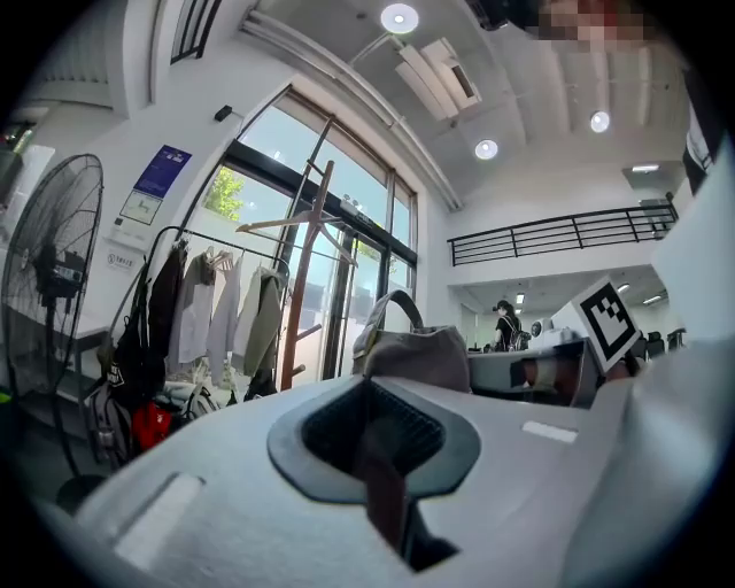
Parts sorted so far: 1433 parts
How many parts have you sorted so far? 1433 parts.
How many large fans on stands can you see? I can see one large fan.
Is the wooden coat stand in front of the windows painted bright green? No, it's reddish-brown.
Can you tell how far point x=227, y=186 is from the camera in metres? Its depth is about 1.26 metres.
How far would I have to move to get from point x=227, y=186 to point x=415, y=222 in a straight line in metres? They're about 3.48 metres apart.
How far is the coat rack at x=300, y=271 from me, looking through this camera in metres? 0.49 metres or so.
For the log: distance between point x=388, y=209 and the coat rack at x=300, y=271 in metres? approx 2.97 metres
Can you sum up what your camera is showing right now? I see a bright, high-ceilinged room with clothes on a rack by tall windows, a fan on the left, a bag, and a pale surface with a dark recess close to me.
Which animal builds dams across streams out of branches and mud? Beavers build dams out of branches and mud.
